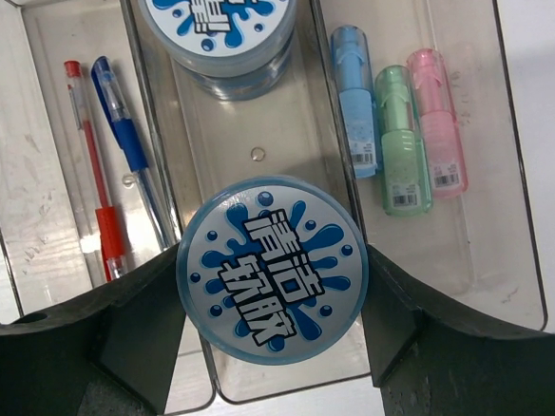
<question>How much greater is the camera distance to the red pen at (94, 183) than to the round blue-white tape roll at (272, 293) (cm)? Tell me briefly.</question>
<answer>10.4 centimeters, approximately.</answer>
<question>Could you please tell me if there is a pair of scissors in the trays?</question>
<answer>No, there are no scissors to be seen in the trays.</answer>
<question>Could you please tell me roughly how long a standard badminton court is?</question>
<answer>A standard badminton court is about 13.4 metres long.</answer>
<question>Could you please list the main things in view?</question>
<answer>Pens, highlighter-like markers, round tubs, clear trays, gripper fingers</answer>
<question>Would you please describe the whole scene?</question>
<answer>Two dark gripper fingers are around a round tub with a blue splash design and Chinese characters on its lid. Below are clear trays on a pale surface, with a red pen and a blue pen on the left and another similar tub in the middle. Blue, green and pink markers lie together on the right.</answer>
